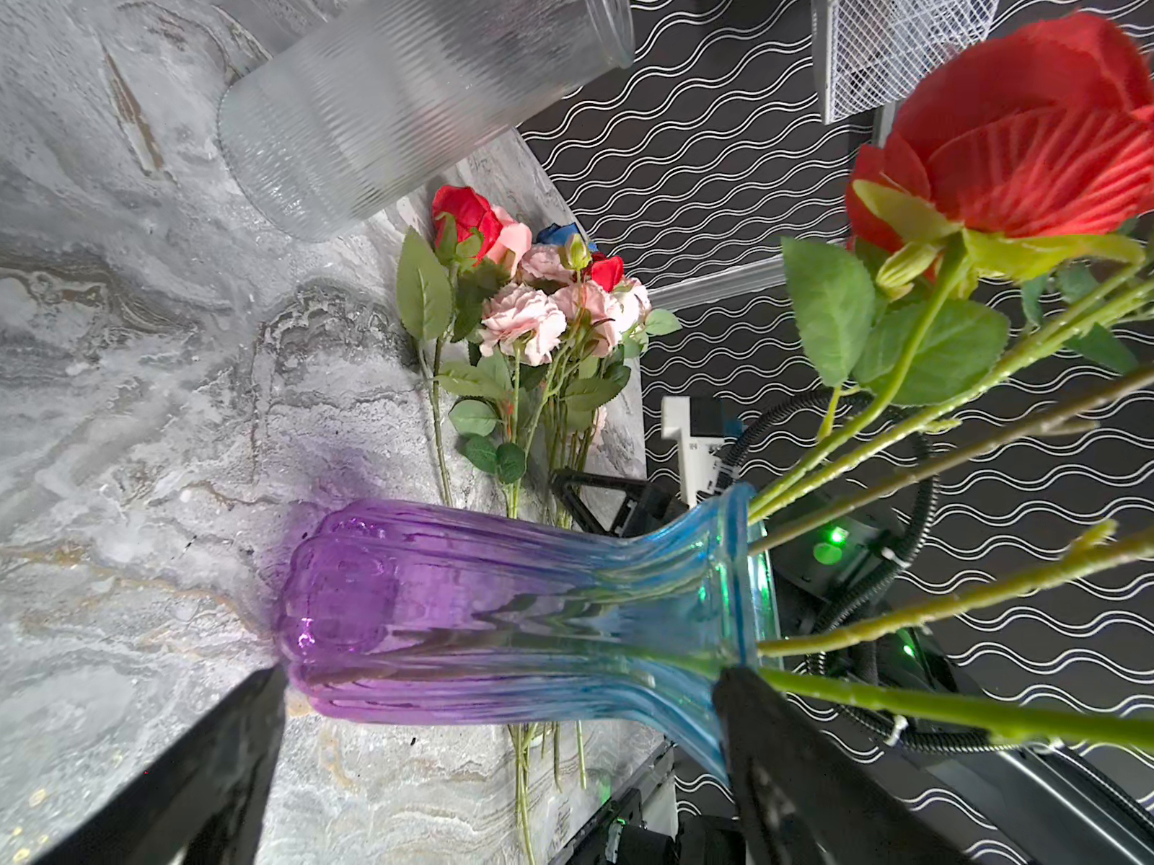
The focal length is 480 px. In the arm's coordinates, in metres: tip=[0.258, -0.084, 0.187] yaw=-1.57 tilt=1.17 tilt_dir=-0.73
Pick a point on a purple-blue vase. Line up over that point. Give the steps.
Purple-blue vase: at (452, 617)
Where the gripper would land: (101, 626)
Gap right in the image ≈ 0.089 m
Gap up in the image ≈ 0.001 m
Image right, in the arm's axes = (cos(yaw), sin(yaw)) = (cos(-1.57), sin(-1.57)) = (0.001, -1.000)
Image up, in the arm's axes = (-sin(yaw), cos(yaw)) = (1.000, 0.001)
Move = gap right · image right + gap up · image up = 0.089 · (0.001, -1.000) + 0.001 · (1.000, 0.001) = (0.001, -0.089) m
Target = tip + move = (0.258, -0.084) + (0.001, -0.089) = (0.259, -0.173) m
Distance to move = √(0.001² + (-0.089)²) = 0.089 m
Lined up before the move (within 0.02 m)? 0.089 ≥ 0.02, so no
